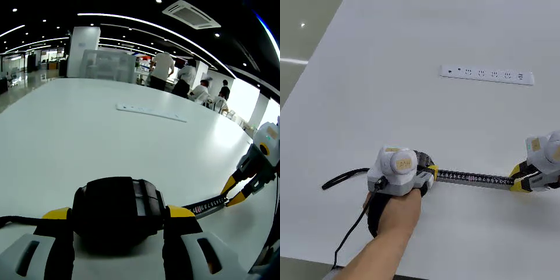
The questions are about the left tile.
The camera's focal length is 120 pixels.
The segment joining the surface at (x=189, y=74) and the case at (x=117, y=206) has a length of 305.9 cm.
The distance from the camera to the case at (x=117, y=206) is 6.6 cm.
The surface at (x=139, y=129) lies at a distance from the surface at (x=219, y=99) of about 344.9 cm.
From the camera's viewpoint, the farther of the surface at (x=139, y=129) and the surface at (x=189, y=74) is the surface at (x=189, y=74).
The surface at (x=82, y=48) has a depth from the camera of 350.7 cm.
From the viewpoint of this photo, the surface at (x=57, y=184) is 13.7 cm away.
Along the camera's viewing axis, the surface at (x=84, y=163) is 18.5 cm out.
